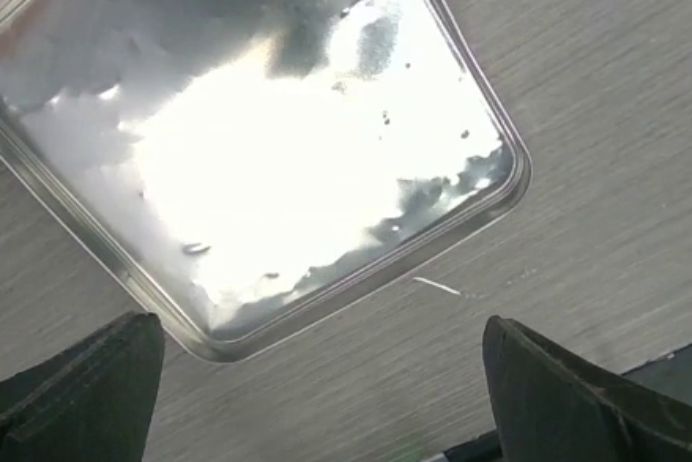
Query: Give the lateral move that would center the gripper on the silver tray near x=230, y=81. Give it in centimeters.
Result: Left 3.8 centimeters
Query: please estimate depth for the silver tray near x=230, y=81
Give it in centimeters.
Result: 25.2 centimeters
